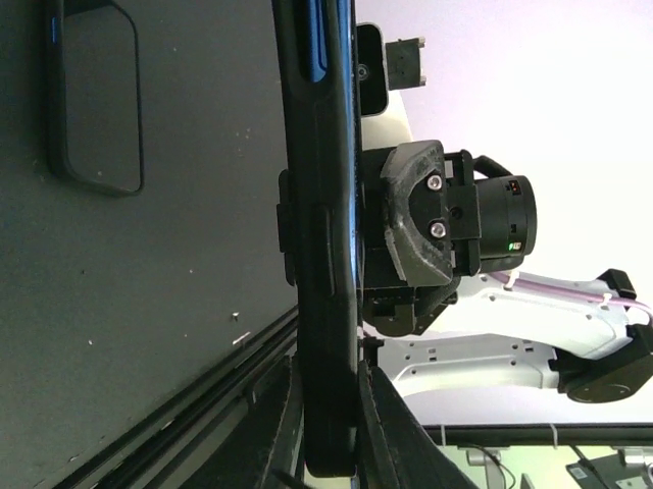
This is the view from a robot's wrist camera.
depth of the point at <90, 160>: 26 centimeters
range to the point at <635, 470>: 72 centimeters
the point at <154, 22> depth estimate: 37 centimeters
